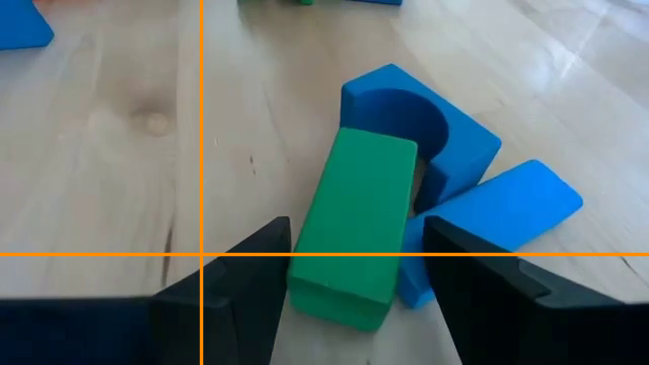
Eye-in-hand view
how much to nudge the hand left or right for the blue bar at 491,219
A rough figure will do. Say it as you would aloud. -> right by five centimetres
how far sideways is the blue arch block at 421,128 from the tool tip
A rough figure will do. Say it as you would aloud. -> right by three centimetres
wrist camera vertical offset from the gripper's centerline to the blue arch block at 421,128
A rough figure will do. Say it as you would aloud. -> up by three centimetres
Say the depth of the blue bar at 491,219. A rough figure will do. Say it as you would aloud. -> eleven centimetres
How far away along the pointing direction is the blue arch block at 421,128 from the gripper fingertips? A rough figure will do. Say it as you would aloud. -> four centimetres
